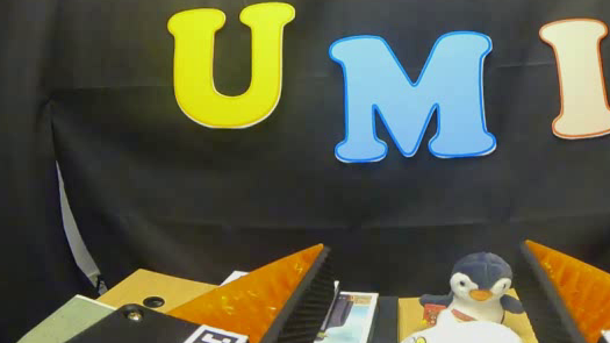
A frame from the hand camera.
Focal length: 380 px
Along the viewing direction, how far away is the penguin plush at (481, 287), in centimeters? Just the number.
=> 49.2
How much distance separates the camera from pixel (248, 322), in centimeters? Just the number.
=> 10.5
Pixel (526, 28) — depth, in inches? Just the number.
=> 26.4
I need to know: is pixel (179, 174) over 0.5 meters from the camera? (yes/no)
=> Yes.
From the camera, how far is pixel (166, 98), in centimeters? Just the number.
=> 92.9
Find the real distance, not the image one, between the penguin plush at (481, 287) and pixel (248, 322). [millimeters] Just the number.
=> 490
